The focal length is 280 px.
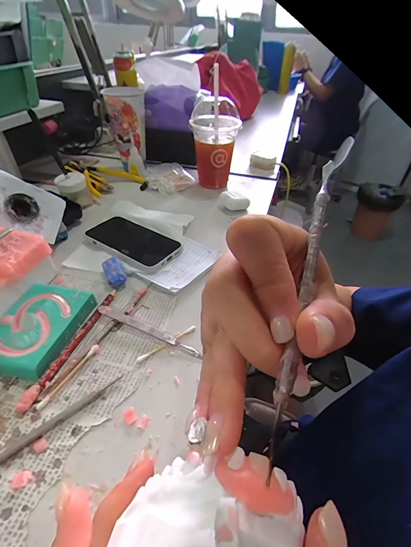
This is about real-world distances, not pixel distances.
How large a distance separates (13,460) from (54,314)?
0.135 m

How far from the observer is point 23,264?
0.322 metres

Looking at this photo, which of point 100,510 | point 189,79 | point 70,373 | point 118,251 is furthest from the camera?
point 189,79

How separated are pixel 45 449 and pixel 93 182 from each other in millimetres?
495

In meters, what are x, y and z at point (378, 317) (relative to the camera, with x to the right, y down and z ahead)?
(0.184, 0.047, 0.302)

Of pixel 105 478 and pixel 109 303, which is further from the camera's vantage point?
pixel 109 303

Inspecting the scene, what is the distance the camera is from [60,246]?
44.0cm

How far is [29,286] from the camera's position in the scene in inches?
13.32

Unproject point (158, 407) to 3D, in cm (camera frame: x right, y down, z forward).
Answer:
(-4.2, 12.1, 25.4)

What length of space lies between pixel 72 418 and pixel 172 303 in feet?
0.511

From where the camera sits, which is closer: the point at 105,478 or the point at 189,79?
the point at 105,478

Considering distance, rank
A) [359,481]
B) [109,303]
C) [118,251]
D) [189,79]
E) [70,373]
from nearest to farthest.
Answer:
[359,481] → [70,373] → [109,303] → [118,251] → [189,79]

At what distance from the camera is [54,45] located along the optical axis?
1.175 metres

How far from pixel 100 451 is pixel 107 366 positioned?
7.7 centimetres

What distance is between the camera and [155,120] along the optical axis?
687 mm

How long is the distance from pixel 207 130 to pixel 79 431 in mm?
512

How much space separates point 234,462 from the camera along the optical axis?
3.86 inches

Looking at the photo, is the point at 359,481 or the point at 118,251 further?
the point at 118,251

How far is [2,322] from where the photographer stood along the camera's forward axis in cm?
30.0

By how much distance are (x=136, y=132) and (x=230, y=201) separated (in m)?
0.270

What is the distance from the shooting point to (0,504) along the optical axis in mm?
200

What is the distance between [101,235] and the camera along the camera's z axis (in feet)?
1.421

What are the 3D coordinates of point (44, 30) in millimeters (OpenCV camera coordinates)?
(-646, -977, 1146)
